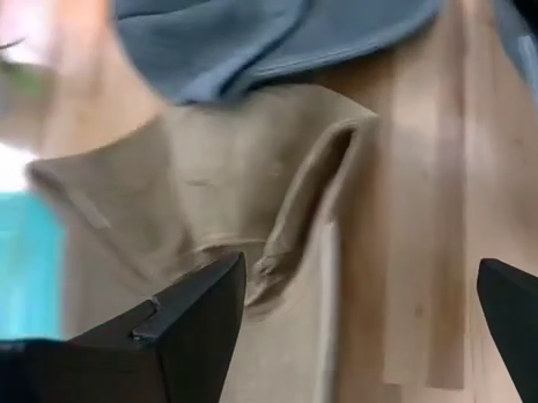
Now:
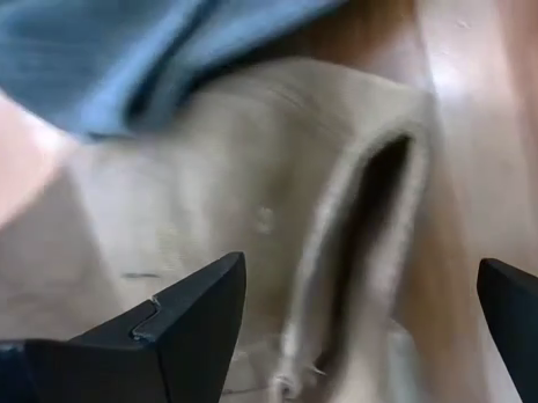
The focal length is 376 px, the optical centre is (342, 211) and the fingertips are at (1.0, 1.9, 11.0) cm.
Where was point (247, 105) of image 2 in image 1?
[281, 103]
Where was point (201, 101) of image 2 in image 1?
[257, 96]
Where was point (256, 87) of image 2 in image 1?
[289, 94]
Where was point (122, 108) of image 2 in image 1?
[215, 89]
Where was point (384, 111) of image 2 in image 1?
[348, 117]
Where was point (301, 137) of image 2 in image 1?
[306, 125]
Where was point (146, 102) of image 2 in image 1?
[227, 89]
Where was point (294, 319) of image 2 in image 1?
[279, 224]
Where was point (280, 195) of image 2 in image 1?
[288, 156]
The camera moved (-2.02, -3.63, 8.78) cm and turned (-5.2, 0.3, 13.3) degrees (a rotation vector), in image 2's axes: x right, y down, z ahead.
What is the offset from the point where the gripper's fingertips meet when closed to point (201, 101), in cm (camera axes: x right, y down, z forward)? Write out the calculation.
In image 1: (257, 96)
Lens distortion: small
Without the rotation = (257, 96) rotated by (5.2, -0.3, -13.3) degrees = (223, 82)
Shift in x = 223 - 201 = 22 px
Pixels from centre = 223 - 342 = -119 px
Depth = (focal length × move right - pixels from centre × move ahead) / shift = (376 × (-2.02) - (-119) × 8.78) / 22 = (-759.52 - (-1044.82)) / 22 = 285.3 / 22 = 13.0 cm
Right of the camera = (x - centre x) × depth / focal length = (201 - 342) × 13.0 / 376 = -4.9 cm
Down from the camera = (y - centre y) × depth / focal length = (101 - 211) × 13.0 / 376 = -3.8 cm
Offset = (right, down, depth) - fingertips = (-4.9, -3.8, 13.0) - (1.0, 1.9, 11.0) = (-5.9, -5.7, 2.0) cm
Is that point where the fingertips would close? no
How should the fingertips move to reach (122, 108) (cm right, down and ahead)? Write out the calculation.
In image 1: (215, 89)
Lens distortion: small
Without the rotation = (215, 89) rotated by (5.2, -0.3, -13.3) degrees = (179, 84)
Shift in x = 179 - 122 = 57 px
Pixels from centre = 179 - 342 = -163 px
Depth = (focal length × move right - pixels from centre × move ahead) / shift = (376 × (-2.02) - (-163) × 8.78) / 57 = (-759.52 - (-1431.14)) / 57 = 671.62 / 57 = 11.8 cm
Right of the camera = (x - centre x) × depth / focal length = (122 - 342) × 11.8 / 376 = -6.9 cm
Down from the camera = (y - centre y) × depth / focal length = (108 - 211) × 11.8 / 376 = -3.2 cm
Offset = (right, down, depth) - fingertips = (-6.9, -3.2, 11.8) - (1.0, 1.9, 11.0) = (-7.9, -5.1, 0.8) cm
Is that point where the fingertips would close? no
